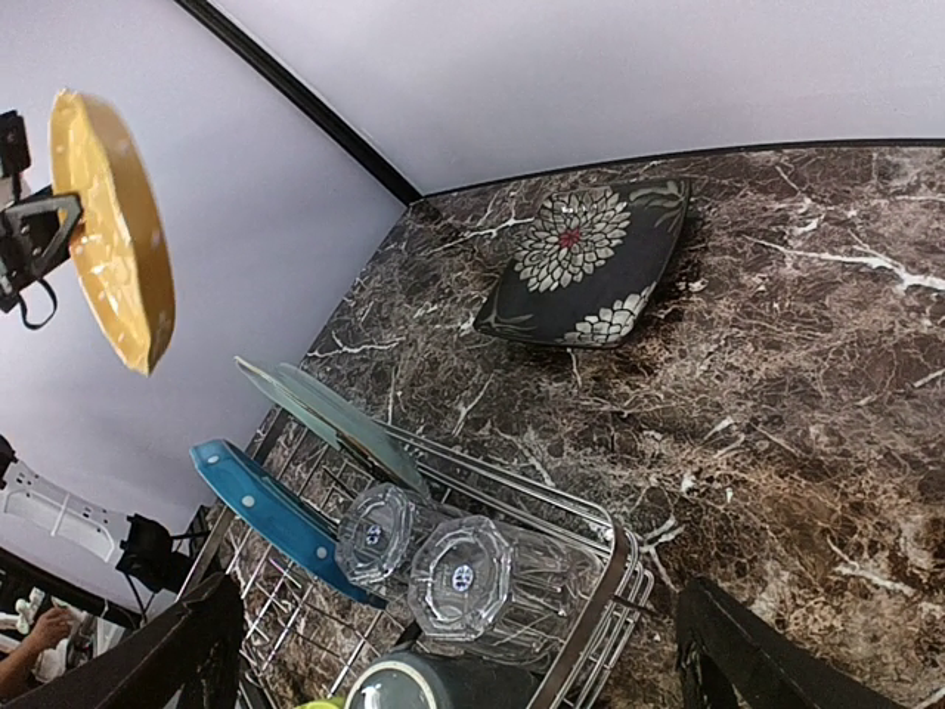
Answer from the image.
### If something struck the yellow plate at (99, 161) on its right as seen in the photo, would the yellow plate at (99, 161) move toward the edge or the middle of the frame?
the edge

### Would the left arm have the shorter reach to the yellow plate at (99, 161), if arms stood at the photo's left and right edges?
yes

